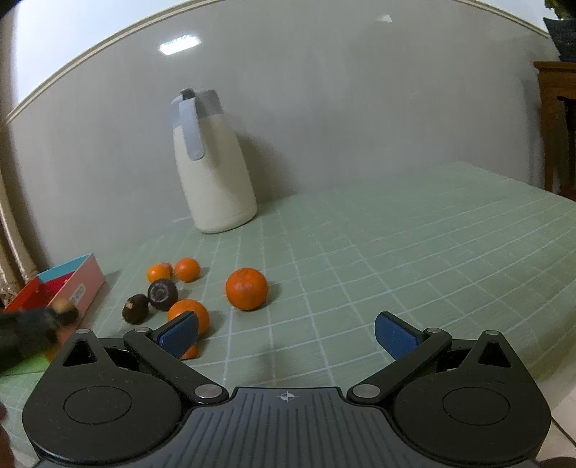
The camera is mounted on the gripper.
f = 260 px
closer to camera (point (444, 357) vs point (285, 302)) = Point (444, 357).
measured depth of point (390, 154) = 60.9 centimeters.
point (186, 85) camera distance = 51.2 centimeters.
point (439, 170) distance from lens = 55.5 centimeters.
point (390, 57) depth value = 51.0 centimeters.
